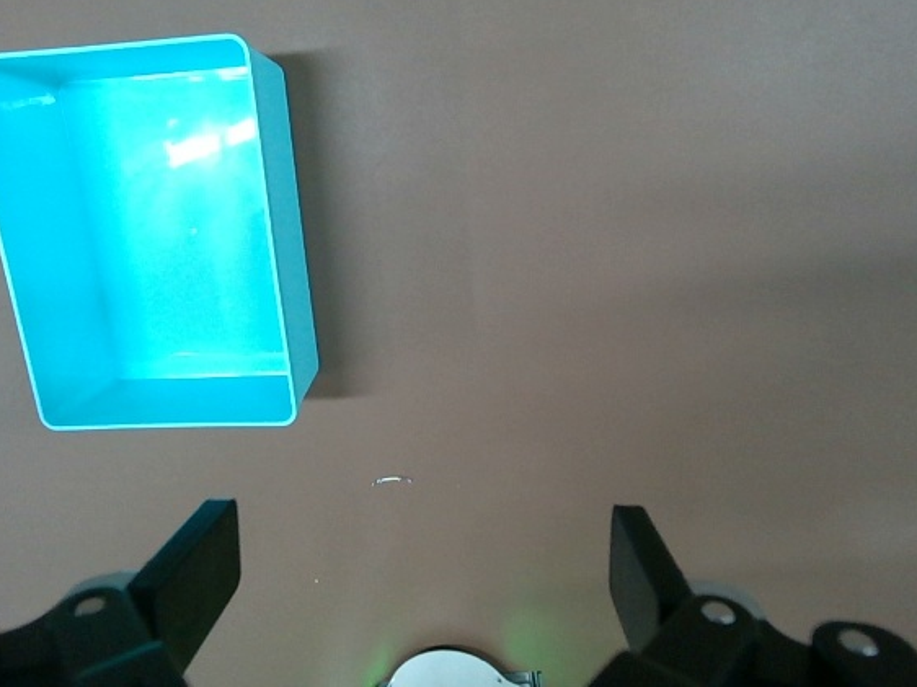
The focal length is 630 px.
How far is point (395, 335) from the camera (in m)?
0.628
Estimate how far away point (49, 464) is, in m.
0.694
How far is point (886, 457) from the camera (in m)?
0.623
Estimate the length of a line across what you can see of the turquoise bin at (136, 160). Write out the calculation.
True span ≈ 25.0 cm
Edge pixels: (2, 255), (299, 219)
Apparent span = √((299 - 2)² + (255 - 219)²) = 299 px
